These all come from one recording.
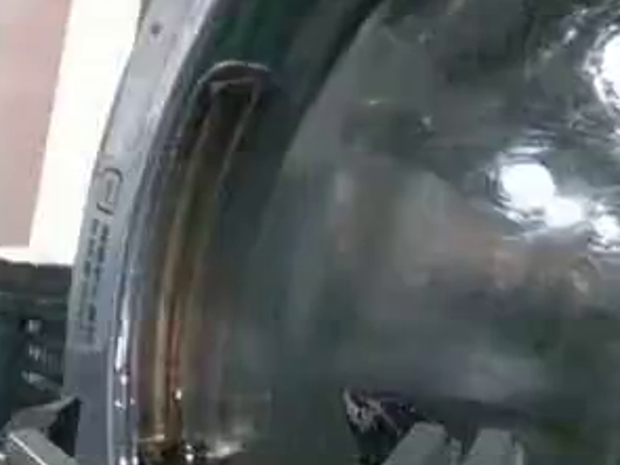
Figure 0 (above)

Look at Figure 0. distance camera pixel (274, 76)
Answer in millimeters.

290 mm

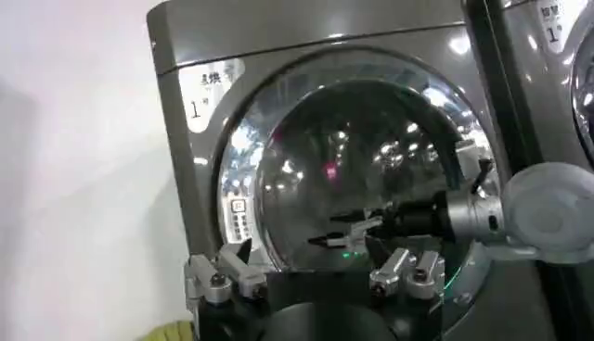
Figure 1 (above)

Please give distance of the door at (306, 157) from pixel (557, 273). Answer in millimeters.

582 mm

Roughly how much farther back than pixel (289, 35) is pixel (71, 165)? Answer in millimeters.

532 mm

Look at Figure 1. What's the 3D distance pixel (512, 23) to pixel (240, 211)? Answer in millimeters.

716 mm

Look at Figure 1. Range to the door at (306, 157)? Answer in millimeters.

567 mm

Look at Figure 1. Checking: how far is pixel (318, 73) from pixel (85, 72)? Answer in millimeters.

1031 mm

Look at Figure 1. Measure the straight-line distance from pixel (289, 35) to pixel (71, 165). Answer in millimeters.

984 mm

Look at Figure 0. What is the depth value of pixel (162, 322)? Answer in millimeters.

295 mm

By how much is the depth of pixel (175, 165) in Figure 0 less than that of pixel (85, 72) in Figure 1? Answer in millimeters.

853 mm

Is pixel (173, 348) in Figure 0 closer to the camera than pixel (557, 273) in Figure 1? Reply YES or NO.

YES

